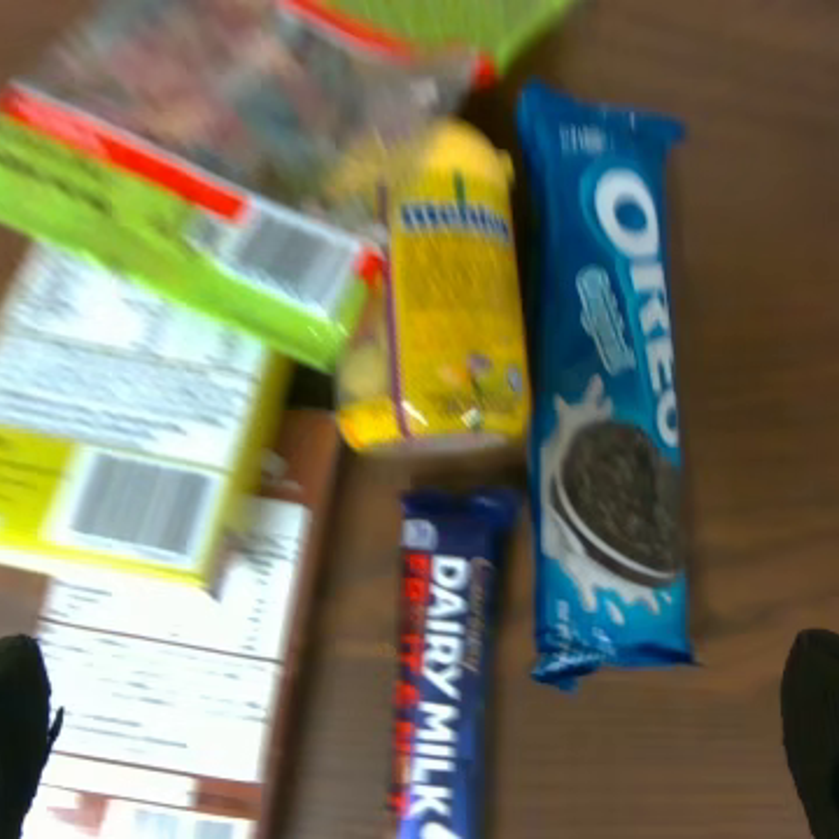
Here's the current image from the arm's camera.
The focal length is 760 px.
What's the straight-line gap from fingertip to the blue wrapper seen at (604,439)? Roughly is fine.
Around 14 centimetres
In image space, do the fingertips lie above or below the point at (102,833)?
Above
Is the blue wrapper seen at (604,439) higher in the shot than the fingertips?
Yes
